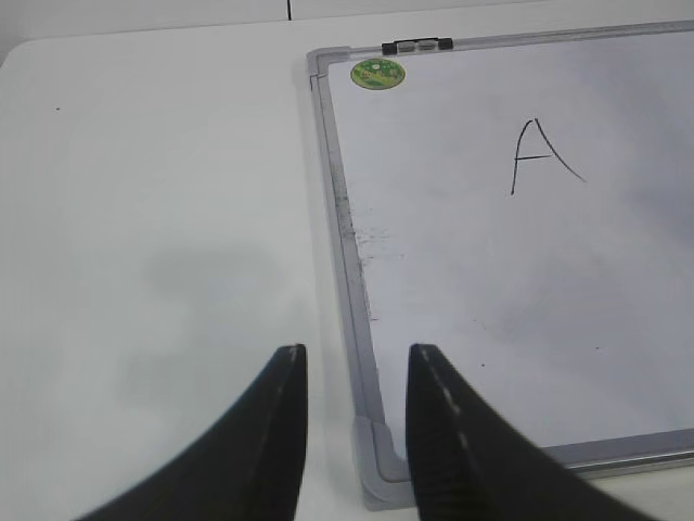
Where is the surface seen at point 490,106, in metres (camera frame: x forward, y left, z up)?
(0.511, -0.137, 0.130)

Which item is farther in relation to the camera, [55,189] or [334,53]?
[334,53]

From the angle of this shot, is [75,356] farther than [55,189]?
No

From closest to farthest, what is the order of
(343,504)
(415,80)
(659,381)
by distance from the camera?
(343,504), (659,381), (415,80)

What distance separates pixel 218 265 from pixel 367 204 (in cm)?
12.7

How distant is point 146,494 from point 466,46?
58.8 cm

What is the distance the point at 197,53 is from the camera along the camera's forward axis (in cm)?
58.2

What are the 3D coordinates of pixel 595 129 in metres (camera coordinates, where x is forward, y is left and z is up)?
(0.486, -0.225, 0.102)

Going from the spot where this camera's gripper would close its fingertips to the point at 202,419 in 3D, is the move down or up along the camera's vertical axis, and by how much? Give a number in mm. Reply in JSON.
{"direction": "down", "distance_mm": 75}

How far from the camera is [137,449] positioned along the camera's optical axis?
0.31 metres

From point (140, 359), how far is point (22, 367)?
0.247 feet

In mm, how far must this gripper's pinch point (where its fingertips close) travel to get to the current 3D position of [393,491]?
199

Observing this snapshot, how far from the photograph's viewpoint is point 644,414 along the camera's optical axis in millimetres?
318

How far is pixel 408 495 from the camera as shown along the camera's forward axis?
0.29m

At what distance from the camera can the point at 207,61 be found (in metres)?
0.57

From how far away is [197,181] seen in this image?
1.497 feet

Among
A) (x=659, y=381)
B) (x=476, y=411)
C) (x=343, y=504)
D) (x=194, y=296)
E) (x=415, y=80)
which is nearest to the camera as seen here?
(x=476, y=411)

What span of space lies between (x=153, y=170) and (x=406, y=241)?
0.753ft

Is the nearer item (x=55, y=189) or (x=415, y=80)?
(x=55, y=189)

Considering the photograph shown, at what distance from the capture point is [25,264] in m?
0.40

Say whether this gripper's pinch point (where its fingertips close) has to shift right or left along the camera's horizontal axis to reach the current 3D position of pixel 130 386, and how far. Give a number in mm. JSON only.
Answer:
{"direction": "left", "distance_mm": 139}

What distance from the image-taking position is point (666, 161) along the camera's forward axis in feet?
1.50

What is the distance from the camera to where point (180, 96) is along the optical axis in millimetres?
534

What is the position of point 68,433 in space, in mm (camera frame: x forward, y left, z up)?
(321, 166, -113)

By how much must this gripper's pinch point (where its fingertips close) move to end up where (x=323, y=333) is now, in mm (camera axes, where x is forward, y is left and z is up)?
(240, 18, -30)

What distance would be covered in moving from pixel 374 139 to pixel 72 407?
12.40 inches

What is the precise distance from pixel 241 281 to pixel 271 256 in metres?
0.03
